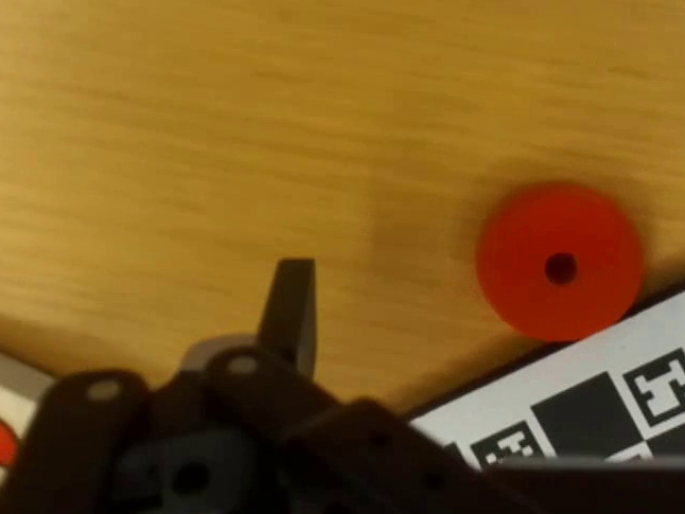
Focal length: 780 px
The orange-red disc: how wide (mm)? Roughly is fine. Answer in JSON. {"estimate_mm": 37}
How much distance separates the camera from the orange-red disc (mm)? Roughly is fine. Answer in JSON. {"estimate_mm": 171}
